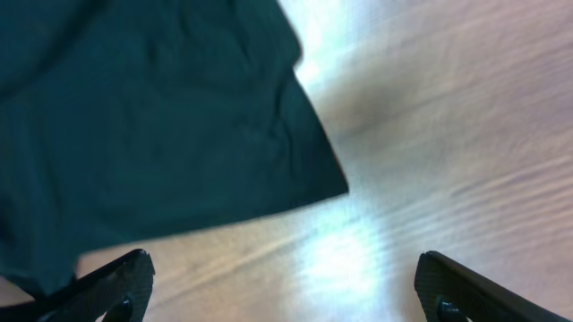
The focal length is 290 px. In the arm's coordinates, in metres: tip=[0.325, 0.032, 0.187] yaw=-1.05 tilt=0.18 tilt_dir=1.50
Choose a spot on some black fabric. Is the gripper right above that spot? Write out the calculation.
Black fabric: at (164, 142)
Spot straight below the gripper: (315, 130)
Gap right in the picture: about -0.161 m
Gap up in the picture: about -0.021 m
Picture right, in the arm's axes = (cos(yaw), sin(yaw)) = (cos(-1.05), sin(-1.05)) = (0.498, -0.867)
Picture up, in the arm's axes = (-sin(yaw), cos(yaw)) = (0.867, 0.498)
Move = gap right * picture right + gap up * picture up = -0.161 * (0.498, -0.867) + (-0.021) * (0.867, 0.498) = (-0.098, 0.129) m
Goal = tip + move = (0.325, 0.032) + (-0.098, 0.129) = (0.227, 0.161) m
Distance to move = sqrt((-0.098)^2 + 0.129^2) = 0.162 m
Lined up (within 0.02 m)? 0.162 >= 0.02, so no
